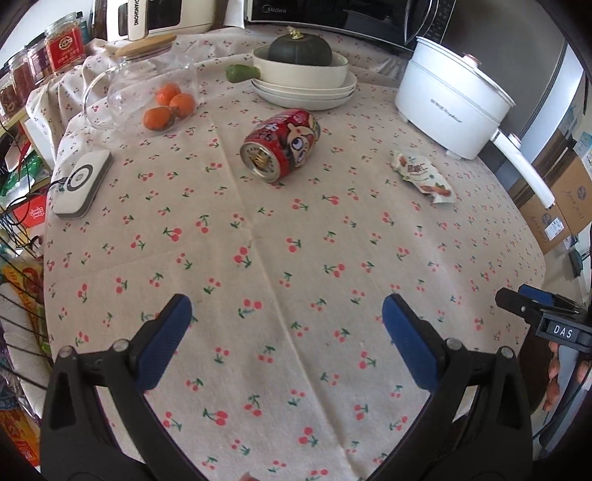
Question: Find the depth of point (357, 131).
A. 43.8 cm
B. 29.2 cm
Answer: B. 29.2 cm

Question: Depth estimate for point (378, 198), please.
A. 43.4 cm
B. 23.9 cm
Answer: B. 23.9 cm

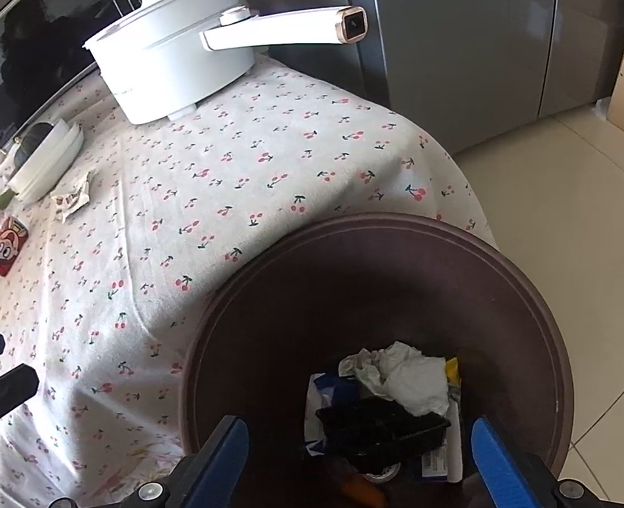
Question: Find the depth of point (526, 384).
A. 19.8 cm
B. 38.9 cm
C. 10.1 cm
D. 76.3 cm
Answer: A. 19.8 cm

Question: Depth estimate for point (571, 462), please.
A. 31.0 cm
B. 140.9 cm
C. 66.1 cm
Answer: A. 31.0 cm

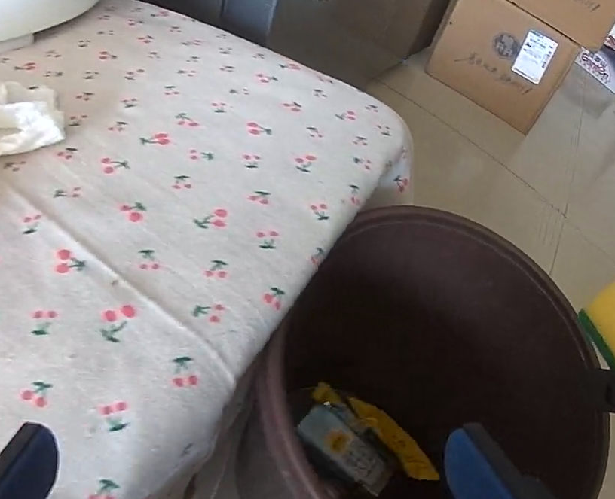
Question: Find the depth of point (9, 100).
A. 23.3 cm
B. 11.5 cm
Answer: A. 23.3 cm

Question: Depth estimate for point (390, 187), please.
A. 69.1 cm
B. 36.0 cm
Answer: B. 36.0 cm

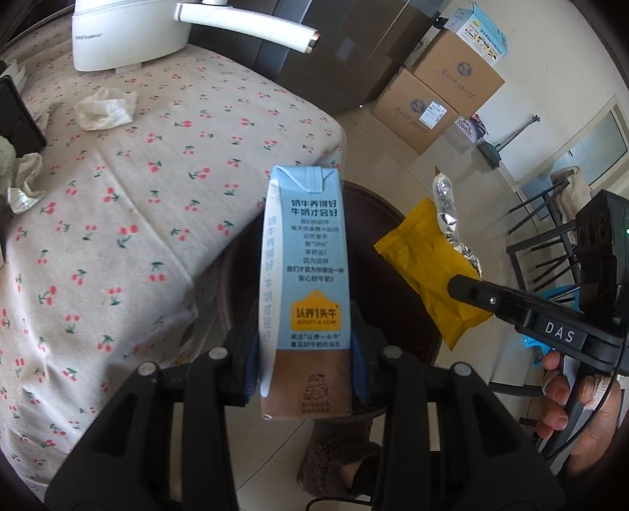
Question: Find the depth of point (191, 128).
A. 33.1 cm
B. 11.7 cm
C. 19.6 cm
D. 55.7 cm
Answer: C. 19.6 cm

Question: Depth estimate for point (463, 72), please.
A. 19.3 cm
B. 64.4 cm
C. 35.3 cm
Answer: B. 64.4 cm

